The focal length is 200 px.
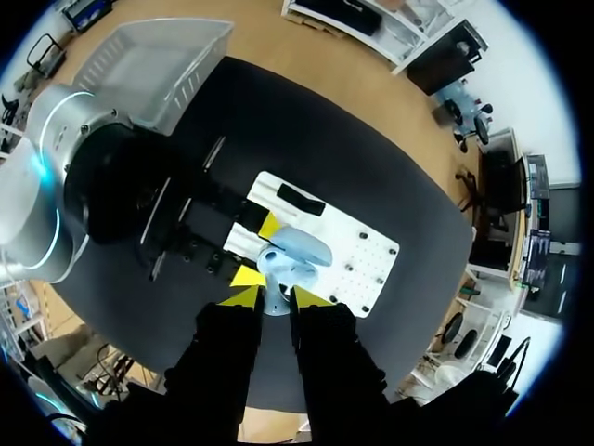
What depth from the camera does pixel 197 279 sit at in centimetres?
27.4

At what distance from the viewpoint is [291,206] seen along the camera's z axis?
296 mm

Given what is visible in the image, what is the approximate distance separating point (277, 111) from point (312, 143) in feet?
0.268

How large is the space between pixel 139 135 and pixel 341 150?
35.5cm

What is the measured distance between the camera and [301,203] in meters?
0.284

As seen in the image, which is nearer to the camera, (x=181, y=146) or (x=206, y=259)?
(x=206, y=259)

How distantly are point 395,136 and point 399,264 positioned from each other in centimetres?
125.2

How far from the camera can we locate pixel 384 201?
1.102ft

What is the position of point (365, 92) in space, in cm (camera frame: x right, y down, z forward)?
(59.9, -93.0, 116.3)

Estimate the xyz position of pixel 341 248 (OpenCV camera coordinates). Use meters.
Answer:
(0.093, 0.052, 0.313)

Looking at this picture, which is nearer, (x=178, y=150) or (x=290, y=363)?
(x=178, y=150)

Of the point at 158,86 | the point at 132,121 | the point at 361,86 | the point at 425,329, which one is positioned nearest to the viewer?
the point at 132,121

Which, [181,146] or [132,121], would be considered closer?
[132,121]

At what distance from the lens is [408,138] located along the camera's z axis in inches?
48.41

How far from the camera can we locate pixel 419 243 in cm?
35.7

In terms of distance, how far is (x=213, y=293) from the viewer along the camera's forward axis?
279mm

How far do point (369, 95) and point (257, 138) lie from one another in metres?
1.366

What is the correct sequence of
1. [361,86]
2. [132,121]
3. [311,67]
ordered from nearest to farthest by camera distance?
[132,121]
[311,67]
[361,86]

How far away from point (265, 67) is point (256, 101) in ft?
3.590

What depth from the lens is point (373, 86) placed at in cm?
117.9

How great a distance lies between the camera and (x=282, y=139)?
298mm

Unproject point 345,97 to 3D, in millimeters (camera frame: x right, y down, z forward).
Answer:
(420, -829, 1130)

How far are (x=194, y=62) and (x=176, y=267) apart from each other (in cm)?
30.9
